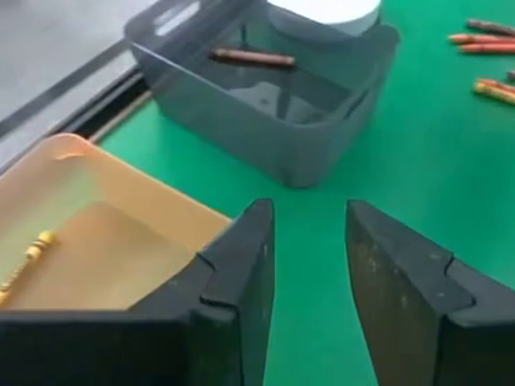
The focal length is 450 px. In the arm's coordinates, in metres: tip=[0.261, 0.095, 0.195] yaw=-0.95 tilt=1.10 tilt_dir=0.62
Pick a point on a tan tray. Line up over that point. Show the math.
Tan tray: pixel (122, 220)
Spot straight below the gripper: below the image
Offset right in the image ≈ -0.126 m
Offset up in the image ≈ 0.130 m
Image right, in the arm's axes = (cos(yaw), sin(yaw)) = (cos(-0.95), sin(-0.95)) = (0.582, -0.813)
Image up, in the arm's axes = (-sin(yaw), cos(yaw)) = (0.813, 0.582)
Move = offset right * image right + offset up * image up = -0.126 * (0.582, -0.813) + 0.130 * (0.813, 0.582) = (0.032, 0.178) m
Goal = tip + move = (0.261, 0.095) + (0.032, 0.178) = (0.293, 0.273) m
Length of the move = sqrt(0.032^2 + 0.178^2) = 0.181 m
Lined up to begin with (within 0.02 m)? 0.181 >= 0.02, so no
